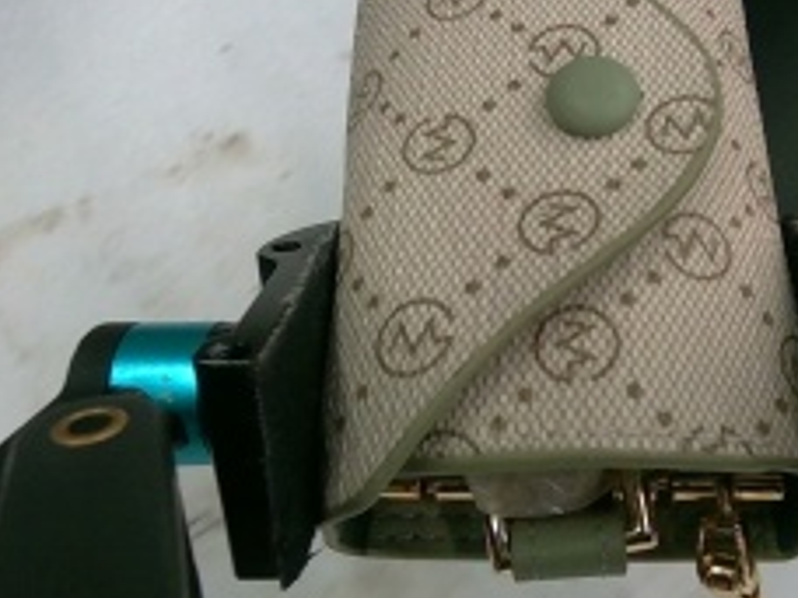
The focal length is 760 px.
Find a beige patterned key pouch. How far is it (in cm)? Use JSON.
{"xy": [568, 358], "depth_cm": 7.7}
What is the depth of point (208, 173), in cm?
20.7
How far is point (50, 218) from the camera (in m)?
0.198
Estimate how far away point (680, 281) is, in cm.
8.1
